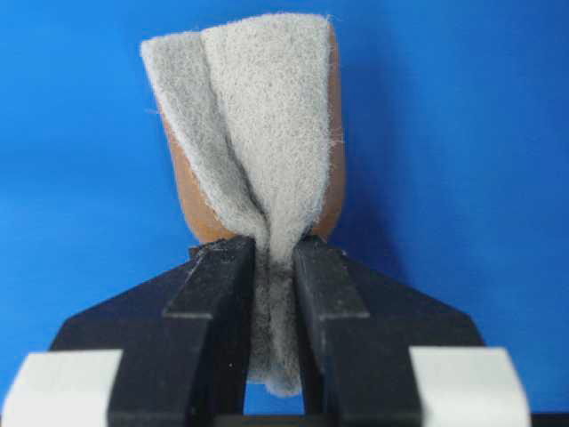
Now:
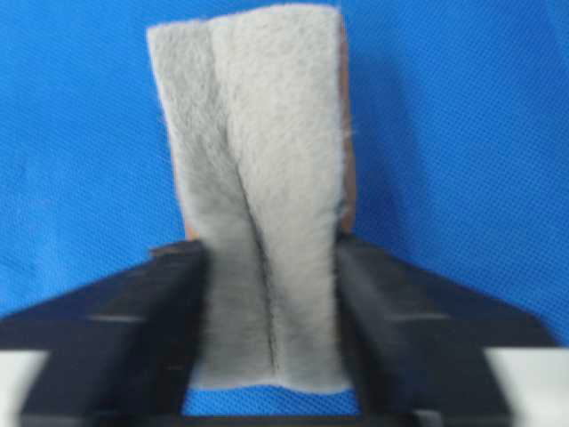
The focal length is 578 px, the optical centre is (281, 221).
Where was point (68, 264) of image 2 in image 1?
out of view
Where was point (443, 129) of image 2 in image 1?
hidden
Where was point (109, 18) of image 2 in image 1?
out of view
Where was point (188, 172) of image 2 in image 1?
moved
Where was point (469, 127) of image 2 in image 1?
hidden
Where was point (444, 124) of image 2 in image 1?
hidden
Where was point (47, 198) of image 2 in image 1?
out of view
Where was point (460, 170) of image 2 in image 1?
hidden
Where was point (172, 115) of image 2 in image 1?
moved
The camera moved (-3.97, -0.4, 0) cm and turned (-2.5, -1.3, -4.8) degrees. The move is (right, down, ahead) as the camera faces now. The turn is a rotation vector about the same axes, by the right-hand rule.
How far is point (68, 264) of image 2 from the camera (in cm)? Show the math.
Same point in image 1: out of view, so can't triangulate
Depth by eye ≈ 18.7 cm
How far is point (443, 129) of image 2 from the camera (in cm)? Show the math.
Same point in image 1: hidden, so can't triangulate
Depth by eye ≈ 18.8 cm
